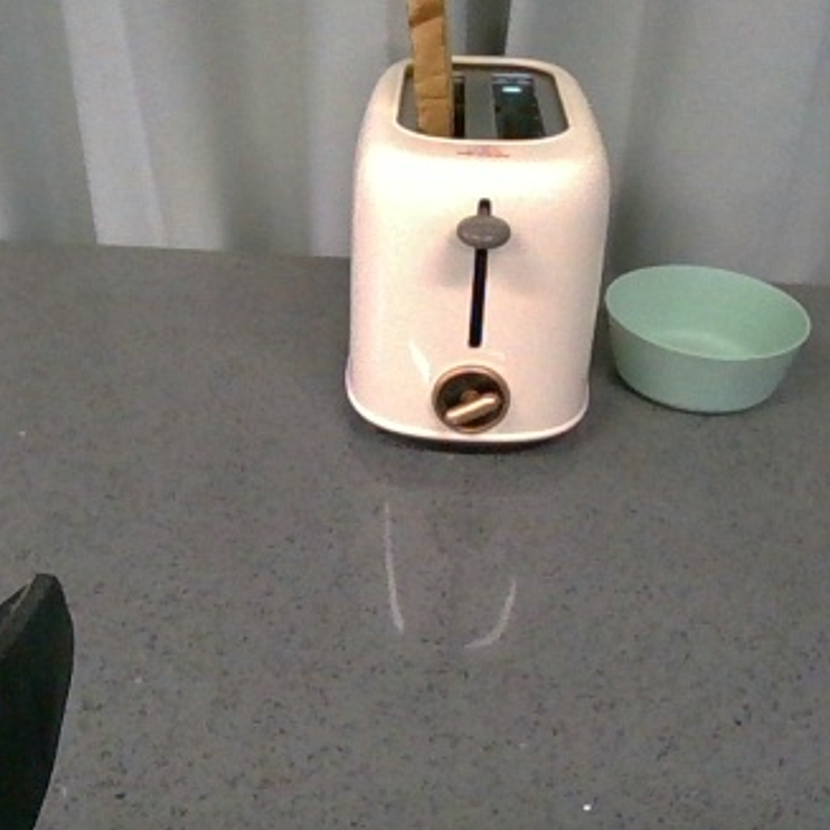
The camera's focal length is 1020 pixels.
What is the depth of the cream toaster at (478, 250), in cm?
50.4
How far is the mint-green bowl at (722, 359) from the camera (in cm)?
59.6
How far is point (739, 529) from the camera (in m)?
0.504
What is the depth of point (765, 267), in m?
0.757
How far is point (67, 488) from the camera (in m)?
0.528
